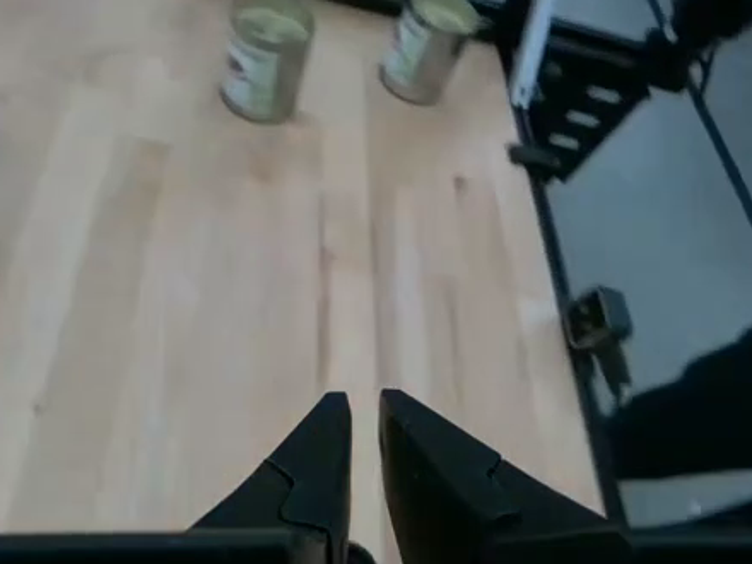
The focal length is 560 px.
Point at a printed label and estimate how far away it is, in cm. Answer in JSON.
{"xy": [248, 86], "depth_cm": 50.5}
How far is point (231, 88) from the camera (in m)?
0.518
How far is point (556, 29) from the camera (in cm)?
73.7
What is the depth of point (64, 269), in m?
0.412
